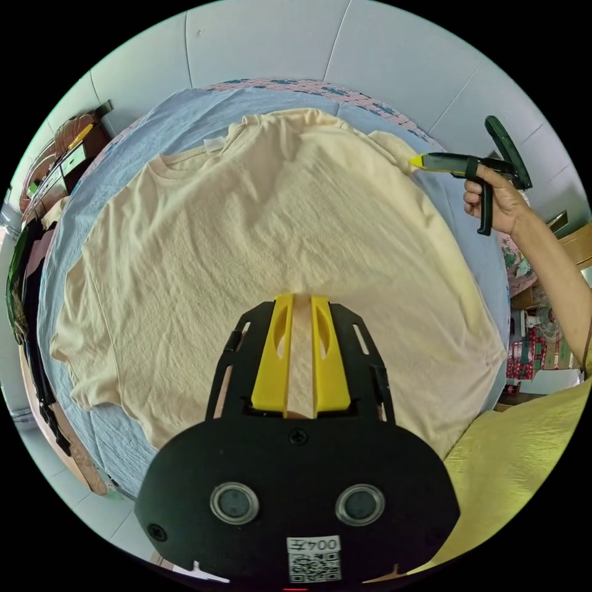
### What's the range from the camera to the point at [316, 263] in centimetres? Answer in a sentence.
I'd estimate 17.8 cm.

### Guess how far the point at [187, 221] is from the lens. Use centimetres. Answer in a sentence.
Its depth is about 16.7 cm.

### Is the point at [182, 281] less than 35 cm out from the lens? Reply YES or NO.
YES

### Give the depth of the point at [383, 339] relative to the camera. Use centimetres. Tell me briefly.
About 18.3 cm from the camera.

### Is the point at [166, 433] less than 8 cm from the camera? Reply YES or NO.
NO

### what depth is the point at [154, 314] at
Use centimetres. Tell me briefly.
Roughly 16.4 cm from the viewpoint.

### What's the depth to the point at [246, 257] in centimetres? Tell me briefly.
Around 17.7 cm.

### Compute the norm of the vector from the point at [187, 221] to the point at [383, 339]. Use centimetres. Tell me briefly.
Roughly 26.6 cm in a straight line.

